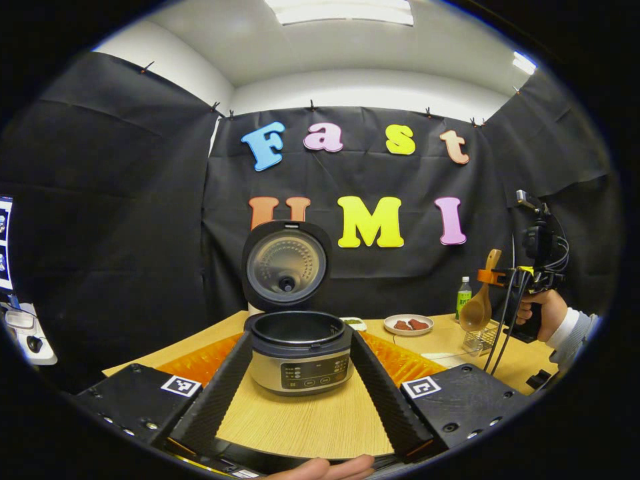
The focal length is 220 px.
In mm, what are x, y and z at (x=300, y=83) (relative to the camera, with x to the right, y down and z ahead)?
(-156, -1654, 1447)

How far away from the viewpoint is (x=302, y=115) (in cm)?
108.8

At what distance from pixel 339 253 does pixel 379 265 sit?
0.195 m

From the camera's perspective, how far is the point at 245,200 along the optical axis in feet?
3.316

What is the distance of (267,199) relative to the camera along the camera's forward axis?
1.010 meters

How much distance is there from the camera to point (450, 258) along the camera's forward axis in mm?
923

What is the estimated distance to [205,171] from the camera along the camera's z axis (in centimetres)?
97.9

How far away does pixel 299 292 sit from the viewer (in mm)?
507

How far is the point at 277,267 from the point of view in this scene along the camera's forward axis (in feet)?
1.641

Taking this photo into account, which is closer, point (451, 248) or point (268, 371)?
point (268, 371)

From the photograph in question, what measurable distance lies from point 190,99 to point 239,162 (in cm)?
57.8

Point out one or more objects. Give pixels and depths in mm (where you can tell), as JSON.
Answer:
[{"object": "wooden spoon", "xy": [478, 309]}, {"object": "wire chopstick holder", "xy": [479, 339]}, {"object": "wooden table", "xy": [305, 423]}, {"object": "rice cooker", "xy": [298, 353], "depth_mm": 290}]

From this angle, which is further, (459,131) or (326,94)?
(326,94)

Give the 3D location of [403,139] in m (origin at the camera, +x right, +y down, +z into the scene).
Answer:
(0.476, -0.642, 1.005)

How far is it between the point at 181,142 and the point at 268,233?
2.867ft

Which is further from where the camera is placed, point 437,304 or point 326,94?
point 326,94

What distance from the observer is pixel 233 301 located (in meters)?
0.925

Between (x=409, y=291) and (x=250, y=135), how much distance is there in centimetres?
129.3
